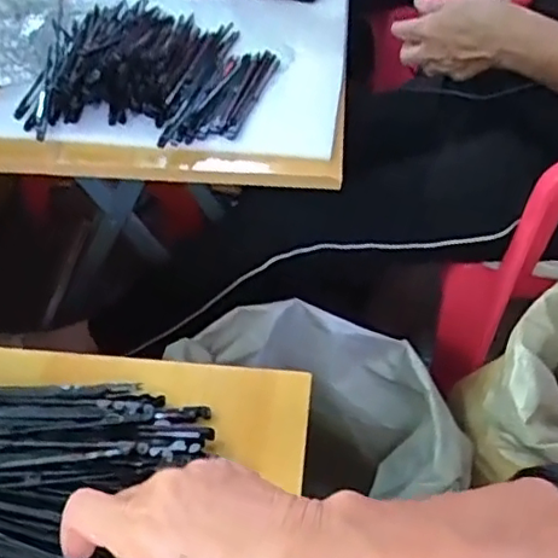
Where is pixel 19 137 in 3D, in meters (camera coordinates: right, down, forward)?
(-0.259, -0.136, 0.729)

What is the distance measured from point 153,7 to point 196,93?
0.17 metres

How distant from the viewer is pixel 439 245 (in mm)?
815

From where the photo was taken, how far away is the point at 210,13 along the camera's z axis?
93.4 centimetres

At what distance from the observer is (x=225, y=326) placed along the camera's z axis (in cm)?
79.1

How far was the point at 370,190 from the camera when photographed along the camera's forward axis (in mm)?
825

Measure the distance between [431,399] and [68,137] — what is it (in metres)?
0.46

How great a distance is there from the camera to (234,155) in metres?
0.74

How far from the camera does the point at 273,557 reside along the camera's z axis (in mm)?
263

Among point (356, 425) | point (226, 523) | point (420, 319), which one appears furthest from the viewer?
point (420, 319)

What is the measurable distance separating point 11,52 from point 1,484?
23.20 inches

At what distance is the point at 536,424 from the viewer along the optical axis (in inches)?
24.52

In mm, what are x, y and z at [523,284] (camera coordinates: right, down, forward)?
(294, 12, 855)

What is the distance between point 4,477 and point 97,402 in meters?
0.07

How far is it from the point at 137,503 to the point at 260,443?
0.15 meters

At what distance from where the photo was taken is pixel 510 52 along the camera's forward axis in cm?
72.7

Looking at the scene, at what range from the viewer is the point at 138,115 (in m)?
0.76

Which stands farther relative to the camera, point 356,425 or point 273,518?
point 356,425

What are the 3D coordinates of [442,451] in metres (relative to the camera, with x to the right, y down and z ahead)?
(0.169, 0.179, 0.703)

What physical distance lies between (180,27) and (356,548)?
2.572 feet

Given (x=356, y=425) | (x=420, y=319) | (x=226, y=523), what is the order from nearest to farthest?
(x=226, y=523), (x=356, y=425), (x=420, y=319)

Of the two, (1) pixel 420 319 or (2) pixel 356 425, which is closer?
(2) pixel 356 425
